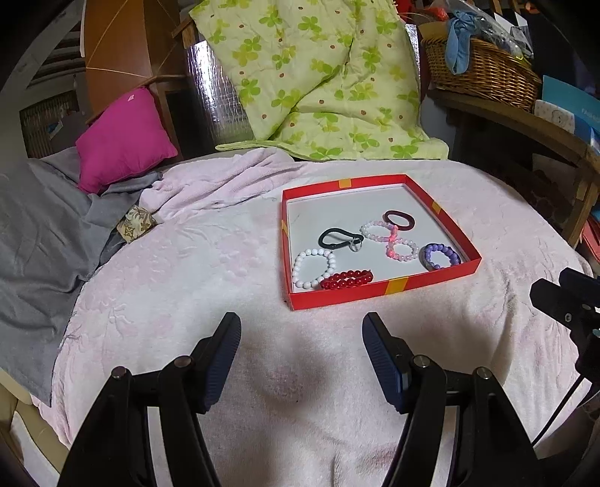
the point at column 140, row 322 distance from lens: 28 cm
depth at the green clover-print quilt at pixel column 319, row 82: 71 cm
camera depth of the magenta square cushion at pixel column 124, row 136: 51 cm
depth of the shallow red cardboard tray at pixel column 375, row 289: 25 cm
